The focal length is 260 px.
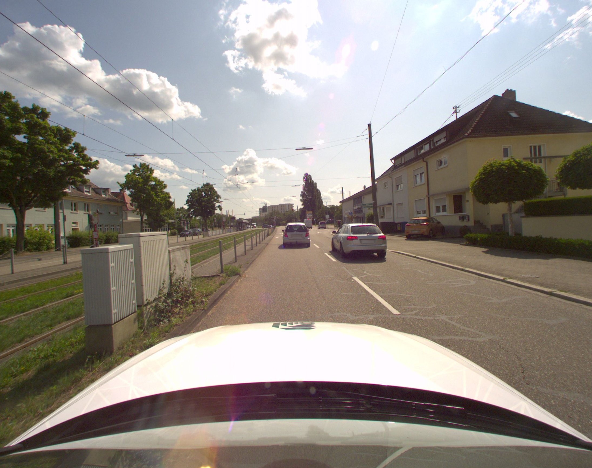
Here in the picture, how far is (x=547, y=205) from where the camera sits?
12.8 metres

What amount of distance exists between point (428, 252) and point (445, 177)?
1163 centimetres

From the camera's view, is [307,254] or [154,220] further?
[154,220]

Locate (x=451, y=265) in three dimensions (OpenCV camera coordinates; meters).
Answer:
(4.98, 0.99, 8.58)

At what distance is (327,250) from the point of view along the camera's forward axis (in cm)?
1440

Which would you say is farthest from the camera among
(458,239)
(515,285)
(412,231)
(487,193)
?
(412,231)

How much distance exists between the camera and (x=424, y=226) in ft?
59.8

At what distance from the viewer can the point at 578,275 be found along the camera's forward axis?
253 inches

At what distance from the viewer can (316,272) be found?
7.98m

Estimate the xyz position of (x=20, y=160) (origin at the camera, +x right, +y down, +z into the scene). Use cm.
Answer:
(-2072, -547, 1890)

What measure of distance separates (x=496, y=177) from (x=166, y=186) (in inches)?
1756

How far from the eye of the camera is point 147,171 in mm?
43471

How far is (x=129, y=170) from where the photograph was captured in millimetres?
37894

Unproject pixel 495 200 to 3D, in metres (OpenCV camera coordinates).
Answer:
(8.90, -1.51, 11.85)

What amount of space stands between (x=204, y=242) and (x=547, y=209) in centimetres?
2552

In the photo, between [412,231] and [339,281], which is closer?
[339,281]

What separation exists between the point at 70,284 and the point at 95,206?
1457 inches

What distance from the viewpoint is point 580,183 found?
8.42 meters

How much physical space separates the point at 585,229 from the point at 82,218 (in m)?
46.6

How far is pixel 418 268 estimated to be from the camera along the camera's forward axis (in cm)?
850

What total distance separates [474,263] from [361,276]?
13.8 feet

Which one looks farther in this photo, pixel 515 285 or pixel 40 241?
pixel 40 241

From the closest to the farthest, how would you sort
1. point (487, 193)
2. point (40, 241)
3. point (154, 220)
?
point (487, 193)
point (40, 241)
point (154, 220)
